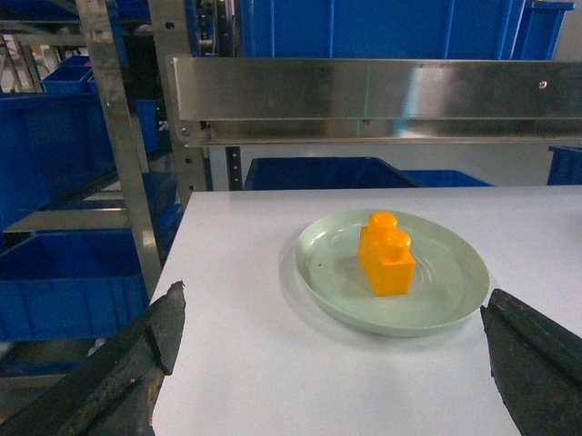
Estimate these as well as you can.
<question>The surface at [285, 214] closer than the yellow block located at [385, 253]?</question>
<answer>No</answer>
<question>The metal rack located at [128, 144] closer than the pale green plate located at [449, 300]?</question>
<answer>No</answer>
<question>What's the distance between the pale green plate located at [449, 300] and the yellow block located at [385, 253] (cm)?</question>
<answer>7.5 centimetres</answer>
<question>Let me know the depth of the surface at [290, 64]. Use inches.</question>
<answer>16.4 inches</answer>
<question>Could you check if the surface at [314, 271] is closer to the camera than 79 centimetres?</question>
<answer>Yes</answer>
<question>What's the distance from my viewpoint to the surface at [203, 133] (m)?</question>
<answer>0.458 metres</answer>
